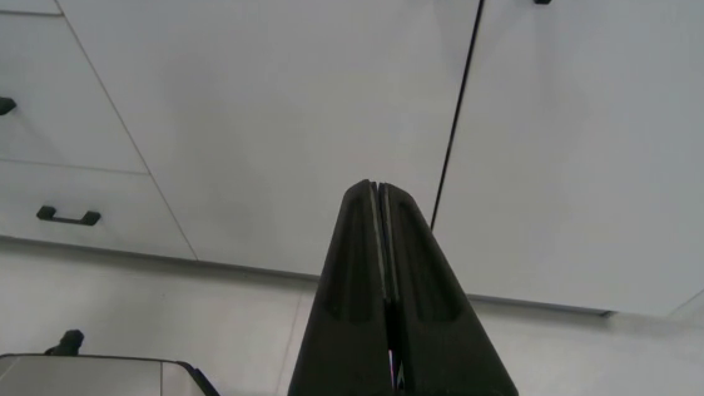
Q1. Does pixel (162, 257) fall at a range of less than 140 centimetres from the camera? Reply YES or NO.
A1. YES

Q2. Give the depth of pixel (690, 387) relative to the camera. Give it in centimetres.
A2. ~68.9 centimetres

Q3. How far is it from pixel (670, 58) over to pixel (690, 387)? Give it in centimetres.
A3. ~63.5 centimetres

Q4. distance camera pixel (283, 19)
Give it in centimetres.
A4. ~36.3 centimetres

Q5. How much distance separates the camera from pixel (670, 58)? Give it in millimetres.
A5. ~350 millimetres

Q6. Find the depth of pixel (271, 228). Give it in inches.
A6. ~24.4 inches

